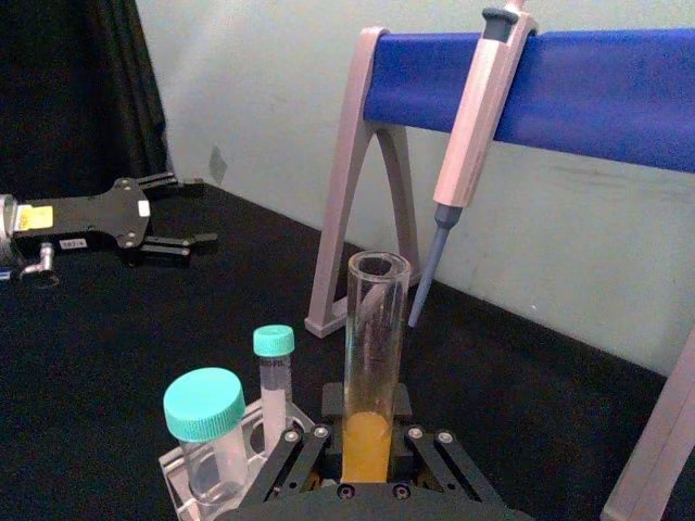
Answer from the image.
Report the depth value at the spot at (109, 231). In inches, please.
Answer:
13.2 inches
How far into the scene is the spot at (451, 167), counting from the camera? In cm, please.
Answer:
27.3 centimeters
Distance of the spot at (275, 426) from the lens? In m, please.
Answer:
0.231 meters
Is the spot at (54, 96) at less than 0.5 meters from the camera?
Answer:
no
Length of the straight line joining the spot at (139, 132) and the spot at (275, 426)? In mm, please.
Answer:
858 millimeters
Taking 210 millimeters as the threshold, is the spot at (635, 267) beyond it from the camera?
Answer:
yes
